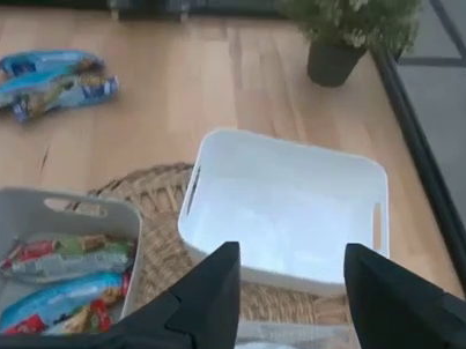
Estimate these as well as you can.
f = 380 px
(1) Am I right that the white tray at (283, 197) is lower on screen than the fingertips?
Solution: no
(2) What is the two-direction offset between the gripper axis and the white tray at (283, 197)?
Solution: right 2.2 cm, down 9.3 cm
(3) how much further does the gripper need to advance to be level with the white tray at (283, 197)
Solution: 33.7 cm
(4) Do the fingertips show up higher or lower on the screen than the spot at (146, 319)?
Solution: higher
